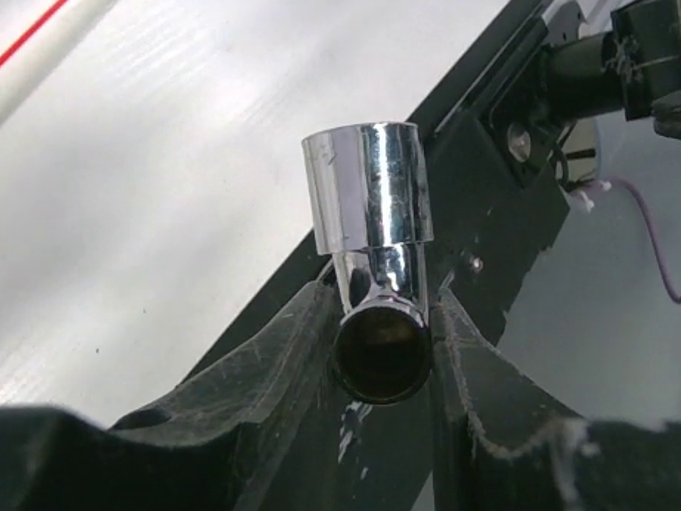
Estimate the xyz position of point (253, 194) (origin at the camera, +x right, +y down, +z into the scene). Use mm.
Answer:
(-42, -30, 320)

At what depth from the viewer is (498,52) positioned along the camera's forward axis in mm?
472

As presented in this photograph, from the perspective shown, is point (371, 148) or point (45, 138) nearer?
point (371, 148)

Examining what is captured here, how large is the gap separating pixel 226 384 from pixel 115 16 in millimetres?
239

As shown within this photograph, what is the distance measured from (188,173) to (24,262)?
78 millimetres

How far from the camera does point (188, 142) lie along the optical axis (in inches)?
11.72

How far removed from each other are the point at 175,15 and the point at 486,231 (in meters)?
0.25

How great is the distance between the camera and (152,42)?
28.8 centimetres

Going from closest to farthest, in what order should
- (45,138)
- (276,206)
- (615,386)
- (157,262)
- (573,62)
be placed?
(45,138)
(157,262)
(276,206)
(573,62)
(615,386)

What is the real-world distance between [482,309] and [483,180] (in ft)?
0.29

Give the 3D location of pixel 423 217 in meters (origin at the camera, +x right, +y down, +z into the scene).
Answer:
(0.020, -0.009, 0.153)

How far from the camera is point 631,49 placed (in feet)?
1.35

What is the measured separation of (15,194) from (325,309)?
17.3cm

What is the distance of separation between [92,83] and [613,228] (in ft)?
1.57

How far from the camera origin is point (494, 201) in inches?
17.72

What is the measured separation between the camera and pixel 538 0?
0.52m

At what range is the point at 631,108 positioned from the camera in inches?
16.75

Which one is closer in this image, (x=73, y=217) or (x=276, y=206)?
(x=73, y=217)

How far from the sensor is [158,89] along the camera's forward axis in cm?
28.9

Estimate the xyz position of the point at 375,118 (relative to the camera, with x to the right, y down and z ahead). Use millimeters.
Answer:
(22, -81, 379)

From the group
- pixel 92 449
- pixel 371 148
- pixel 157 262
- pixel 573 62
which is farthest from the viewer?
pixel 573 62

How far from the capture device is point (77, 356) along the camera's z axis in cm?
26.3

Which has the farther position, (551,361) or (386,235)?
(551,361)
